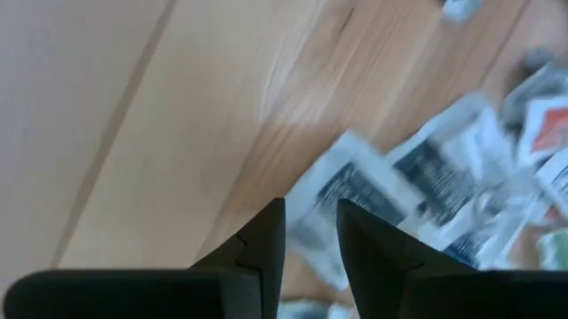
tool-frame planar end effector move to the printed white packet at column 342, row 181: right 1.3 cm, up 0.6 cm
